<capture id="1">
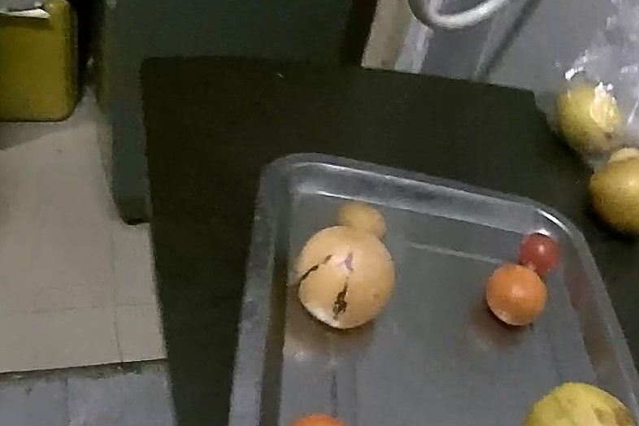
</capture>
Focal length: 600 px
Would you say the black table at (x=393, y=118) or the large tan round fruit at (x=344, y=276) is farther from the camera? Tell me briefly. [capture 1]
The black table is more distant.
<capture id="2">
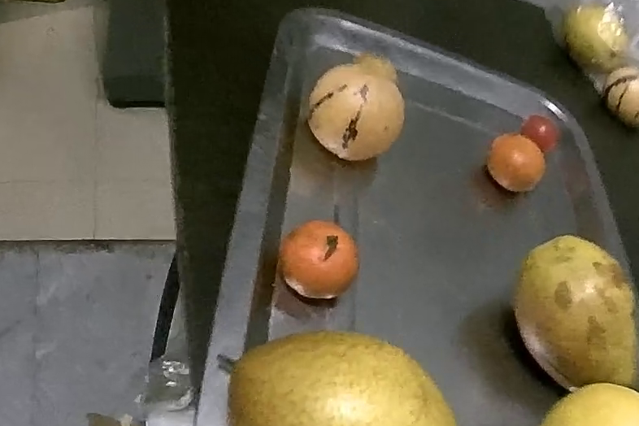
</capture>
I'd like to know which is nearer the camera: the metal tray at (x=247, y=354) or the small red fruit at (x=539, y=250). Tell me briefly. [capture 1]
The metal tray, by the look of it.
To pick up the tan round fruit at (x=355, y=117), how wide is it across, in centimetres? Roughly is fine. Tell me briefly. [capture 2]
Probably around 5 cm.
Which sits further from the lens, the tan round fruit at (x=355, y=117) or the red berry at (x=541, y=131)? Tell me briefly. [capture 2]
Farther: the red berry
